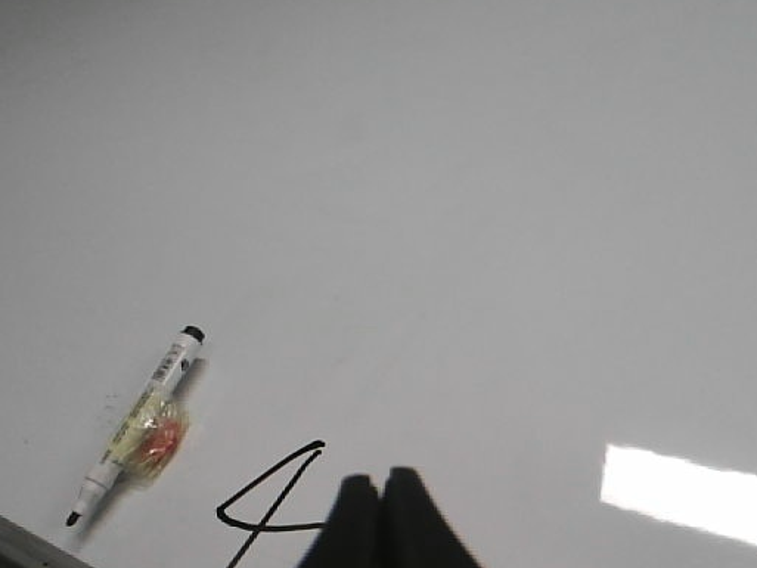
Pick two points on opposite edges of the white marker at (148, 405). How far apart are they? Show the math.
Physical size ≈ 13.1 cm
Opposite edges: (69, 526), (198, 329)
Size in the image = √((198 − 69)² + (526 − 329)²) = 235 px
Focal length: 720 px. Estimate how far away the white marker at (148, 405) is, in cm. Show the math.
Depth = focal length × physical size / size in the image = 720 × 13.1 / 235 = 40.1 cm
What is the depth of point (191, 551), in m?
0.379
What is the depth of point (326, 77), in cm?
61.6
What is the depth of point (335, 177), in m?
0.533
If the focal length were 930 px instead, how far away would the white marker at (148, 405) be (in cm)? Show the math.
Depth = focal length × physical size / size in the image = 930 × 13.1 / 235 = 51.8 cm
